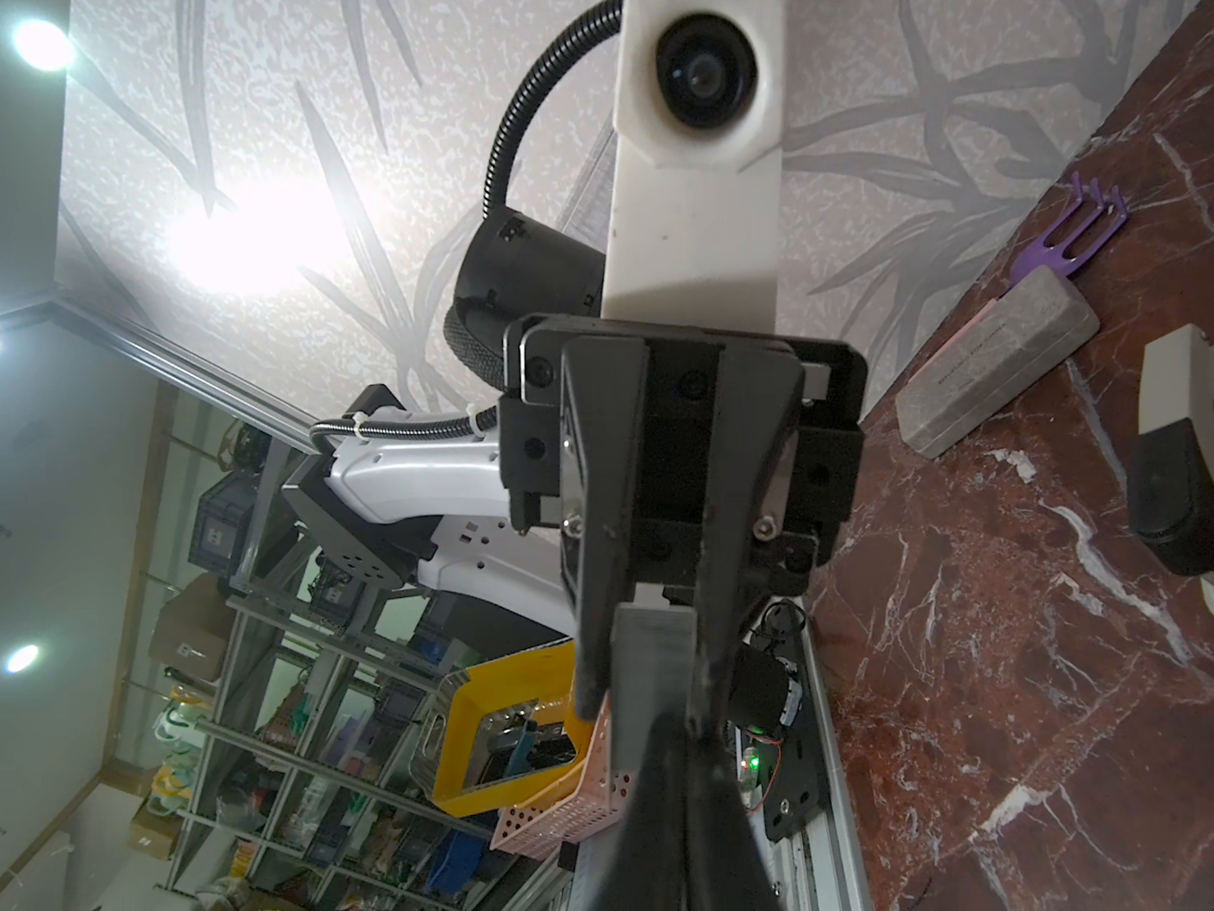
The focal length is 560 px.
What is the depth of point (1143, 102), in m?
0.470
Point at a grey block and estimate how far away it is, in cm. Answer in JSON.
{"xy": [1038, 324], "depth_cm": 40.7}
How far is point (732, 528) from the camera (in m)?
0.096
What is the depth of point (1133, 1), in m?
0.535
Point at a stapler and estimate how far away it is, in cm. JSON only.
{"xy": [1208, 495], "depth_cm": 23.3}
